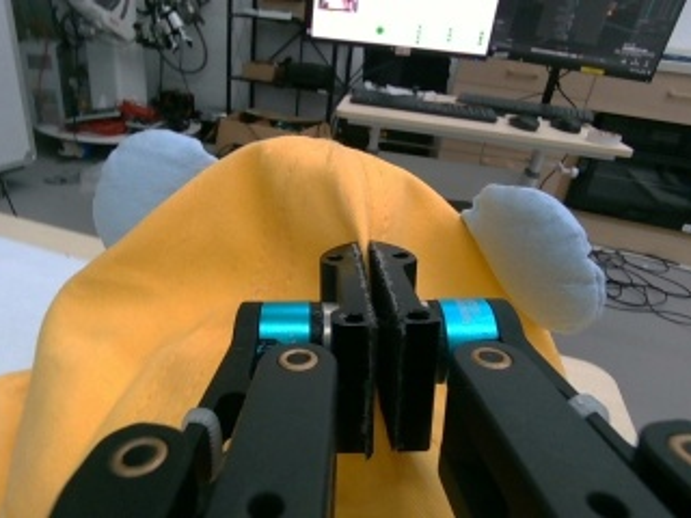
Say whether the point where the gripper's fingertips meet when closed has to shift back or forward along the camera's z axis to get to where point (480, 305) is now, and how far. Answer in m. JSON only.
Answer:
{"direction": "back", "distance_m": 0.024}

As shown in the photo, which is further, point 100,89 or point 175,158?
point 100,89

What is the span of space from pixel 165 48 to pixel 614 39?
2.307 m

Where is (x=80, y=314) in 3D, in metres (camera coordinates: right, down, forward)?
(-0.089, 0.019, 0.153)

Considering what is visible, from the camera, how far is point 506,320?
0.281 ft

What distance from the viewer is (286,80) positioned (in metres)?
2.923

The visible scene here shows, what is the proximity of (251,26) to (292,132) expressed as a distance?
114.4 cm

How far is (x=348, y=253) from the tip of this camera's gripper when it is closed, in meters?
0.015

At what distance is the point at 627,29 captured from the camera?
57.14 inches

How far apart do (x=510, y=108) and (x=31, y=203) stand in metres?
1.998

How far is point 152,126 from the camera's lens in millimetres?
2737

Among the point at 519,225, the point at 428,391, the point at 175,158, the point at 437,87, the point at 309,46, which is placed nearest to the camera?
the point at 428,391

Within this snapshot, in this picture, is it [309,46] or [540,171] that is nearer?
[540,171]

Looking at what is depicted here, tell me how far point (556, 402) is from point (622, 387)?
1.686 m

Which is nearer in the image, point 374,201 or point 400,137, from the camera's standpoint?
point 374,201

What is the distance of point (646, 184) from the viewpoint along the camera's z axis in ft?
7.469

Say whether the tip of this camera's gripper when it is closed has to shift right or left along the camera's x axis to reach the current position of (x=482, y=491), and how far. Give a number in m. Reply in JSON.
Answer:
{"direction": "right", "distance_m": 0.019}

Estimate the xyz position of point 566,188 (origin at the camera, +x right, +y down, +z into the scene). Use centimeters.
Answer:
(108.4, -34.6, 237.3)

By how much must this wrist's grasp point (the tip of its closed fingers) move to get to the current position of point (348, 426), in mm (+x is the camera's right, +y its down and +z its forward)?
(-1, 24, -28)

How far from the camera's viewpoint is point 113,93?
270.1cm

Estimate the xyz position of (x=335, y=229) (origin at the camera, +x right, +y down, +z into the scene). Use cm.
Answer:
(-0.3, -1.0, 15.4)

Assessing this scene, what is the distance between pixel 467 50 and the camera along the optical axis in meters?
1.549

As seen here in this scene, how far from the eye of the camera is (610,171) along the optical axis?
2.301 m

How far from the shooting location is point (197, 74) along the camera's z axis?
10.611ft

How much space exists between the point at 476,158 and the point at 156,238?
2.315 meters

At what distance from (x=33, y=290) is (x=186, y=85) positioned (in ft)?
10.735

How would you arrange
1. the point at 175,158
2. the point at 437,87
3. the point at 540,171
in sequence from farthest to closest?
the point at 437,87, the point at 540,171, the point at 175,158
